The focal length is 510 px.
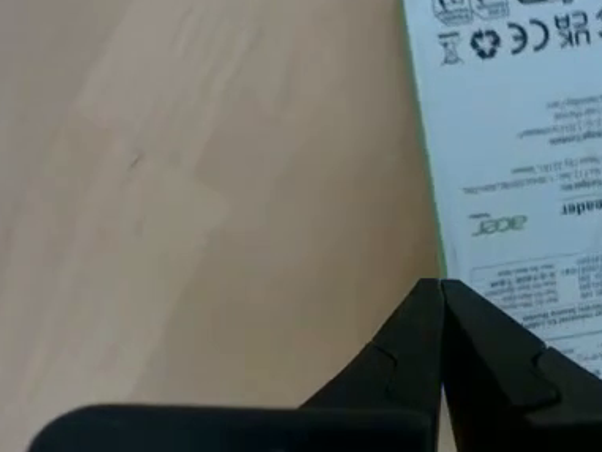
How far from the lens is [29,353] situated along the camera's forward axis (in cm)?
13.4

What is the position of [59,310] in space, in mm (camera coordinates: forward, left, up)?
(133, 57, -20)

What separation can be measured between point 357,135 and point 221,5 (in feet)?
0.148

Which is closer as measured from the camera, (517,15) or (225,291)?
(517,15)

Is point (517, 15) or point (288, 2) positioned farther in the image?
point (288, 2)

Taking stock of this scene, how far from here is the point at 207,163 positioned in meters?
0.128

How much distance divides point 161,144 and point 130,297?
3.8cm

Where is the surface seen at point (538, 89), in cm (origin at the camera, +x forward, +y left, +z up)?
(10.0, -4.9, 2.8)

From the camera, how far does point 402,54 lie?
121mm

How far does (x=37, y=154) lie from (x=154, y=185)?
1.14 inches

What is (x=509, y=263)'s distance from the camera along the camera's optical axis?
0.338 ft

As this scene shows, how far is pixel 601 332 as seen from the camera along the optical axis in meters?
0.102

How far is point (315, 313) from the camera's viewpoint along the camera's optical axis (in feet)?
0.414

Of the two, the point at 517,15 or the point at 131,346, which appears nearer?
the point at 517,15

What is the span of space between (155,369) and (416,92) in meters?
0.090

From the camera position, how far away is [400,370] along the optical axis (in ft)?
0.214

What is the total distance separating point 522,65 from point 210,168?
75mm

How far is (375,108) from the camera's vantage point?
123mm

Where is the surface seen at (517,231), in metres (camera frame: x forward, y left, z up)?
(0.102, -0.046, -0.001)

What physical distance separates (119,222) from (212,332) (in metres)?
0.035

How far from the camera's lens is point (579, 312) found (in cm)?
10.2
